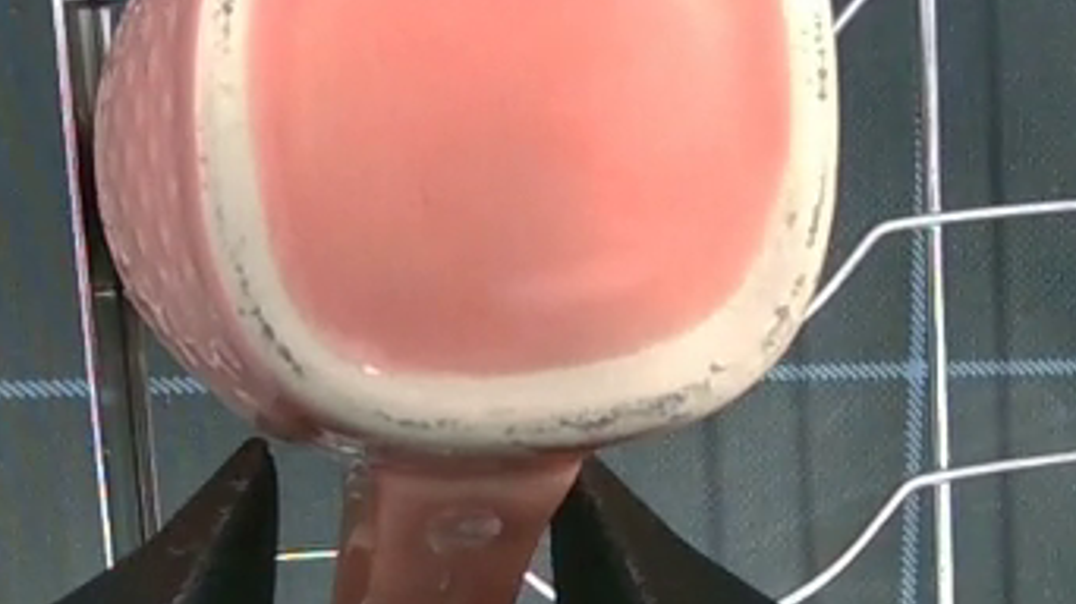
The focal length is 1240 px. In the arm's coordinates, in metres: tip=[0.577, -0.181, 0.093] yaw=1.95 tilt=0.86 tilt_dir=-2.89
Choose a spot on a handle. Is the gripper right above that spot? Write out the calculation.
Handle: at (442, 539)
Spot straight below the gripper: (412, 479)
Gap right in the picture ~ -0.005 m, after correcting for the viewing angle (in raw pixels, the point is right of the landing spot)
Gap up in the picture ~ 0.002 m
Picture right, in the arm's axes = (cos(yaw), sin(yaw)) = (cos(1.95), sin(1.95)) = (-0.370, 0.929)
Picture up, in the arm's axes = (-sin(yaw), cos(yaw)) = (-0.929, -0.370)
Move = gap right * picture right + gap up * picture up = -0.005 * (-0.370, 0.929) + 0.002 * (-0.929, -0.370) = (0.000, -0.005) m
Target = tip + move = (0.577, -0.181) + (0.000, -0.005) = (0.577, -0.186) m
Length of the move = sqrt(0.000**2 + (-0.005)**2) = 0.005 m
Lined up (within 0.02 m)? 0.005 < 0.02, so yes
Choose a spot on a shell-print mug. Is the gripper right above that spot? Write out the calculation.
Shell-print mug: at (470, 92)
Spot straight below the gripper: (412, 479)
Gap right in the picture ~ -0.007 m, after correcting for the viewing angle (in raw pixels, the point is right of the landing spot)
Gap up in the picture ~ 0.035 m
Picture right, in the arm's axes = (cos(yaw), sin(yaw)) = (cos(1.95), sin(1.95)) = (-0.370, 0.929)
Picture up, in the arm's axes = (-sin(yaw), cos(yaw)) = (-0.929, -0.370)
Move = gap right * picture right + gap up * picture up = -0.007 * (-0.370, 0.929) + 0.035 * (-0.929, -0.370) = (-0.030, -0.019) m
Target = tip + move = (0.577, -0.181) + (-0.030, -0.019) = (0.547, -0.200) m
Length of the move = sqrt((-0.030)**2 + (-0.019)**2) = 0.036 m
Lined up (within 0.02 m)? 0.036 >= 0.02, so no
